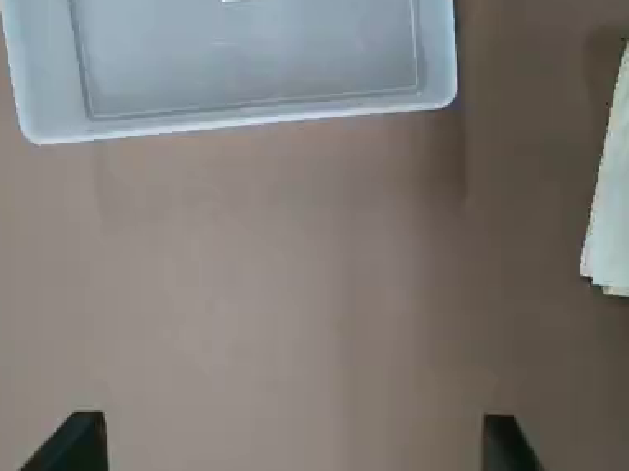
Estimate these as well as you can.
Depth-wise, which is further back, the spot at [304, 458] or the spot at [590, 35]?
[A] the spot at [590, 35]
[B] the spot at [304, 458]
B
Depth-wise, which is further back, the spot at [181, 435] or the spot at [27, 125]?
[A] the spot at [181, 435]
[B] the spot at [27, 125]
A
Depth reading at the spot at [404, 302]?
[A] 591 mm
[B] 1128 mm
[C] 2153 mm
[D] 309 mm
A
